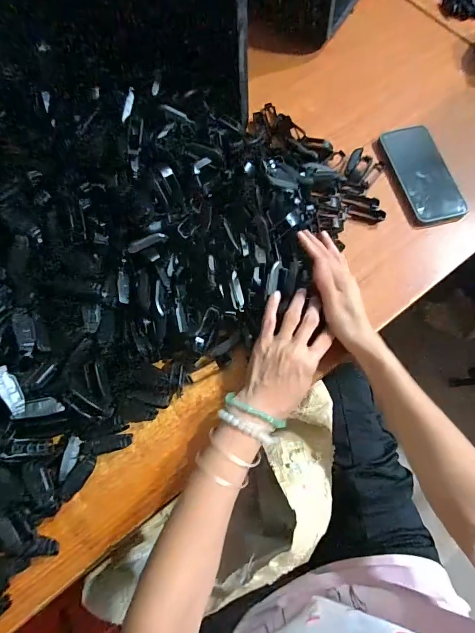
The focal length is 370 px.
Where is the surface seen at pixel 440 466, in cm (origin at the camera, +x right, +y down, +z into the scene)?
(19.9, 14.7, 35.4)

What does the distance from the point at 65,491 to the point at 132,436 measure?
8.2 centimetres

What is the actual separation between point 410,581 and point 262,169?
52.2cm

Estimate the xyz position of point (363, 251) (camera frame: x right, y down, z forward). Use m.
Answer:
(0.171, -0.088, 0.497)

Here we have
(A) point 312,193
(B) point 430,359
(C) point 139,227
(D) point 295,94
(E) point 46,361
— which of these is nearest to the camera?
(E) point 46,361

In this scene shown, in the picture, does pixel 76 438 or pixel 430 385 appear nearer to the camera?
pixel 76 438

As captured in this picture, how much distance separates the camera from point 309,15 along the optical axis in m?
0.592

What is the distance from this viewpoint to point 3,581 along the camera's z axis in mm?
365

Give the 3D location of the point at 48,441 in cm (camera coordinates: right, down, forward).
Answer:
(-19.7, 13.2, 40.0)

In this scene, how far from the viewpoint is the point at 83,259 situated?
1.372ft

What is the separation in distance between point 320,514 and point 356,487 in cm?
10.1

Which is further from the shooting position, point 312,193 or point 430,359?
point 430,359

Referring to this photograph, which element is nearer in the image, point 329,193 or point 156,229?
point 156,229

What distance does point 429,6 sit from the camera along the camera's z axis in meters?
0.681

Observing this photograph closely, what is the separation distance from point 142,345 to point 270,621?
1.033 ft

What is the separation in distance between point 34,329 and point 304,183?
372mm

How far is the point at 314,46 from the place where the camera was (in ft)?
2.029

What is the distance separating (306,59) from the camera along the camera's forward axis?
0.616 meters

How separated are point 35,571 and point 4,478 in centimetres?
10.1

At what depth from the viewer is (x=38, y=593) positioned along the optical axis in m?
0.377

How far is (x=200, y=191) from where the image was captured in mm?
439

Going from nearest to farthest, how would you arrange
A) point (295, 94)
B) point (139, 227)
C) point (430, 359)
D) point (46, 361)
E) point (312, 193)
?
point (46, 361), point (139, 227), point (312, 193), point (295, 94), point (430, 359)

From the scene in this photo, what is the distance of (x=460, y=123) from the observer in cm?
57.0
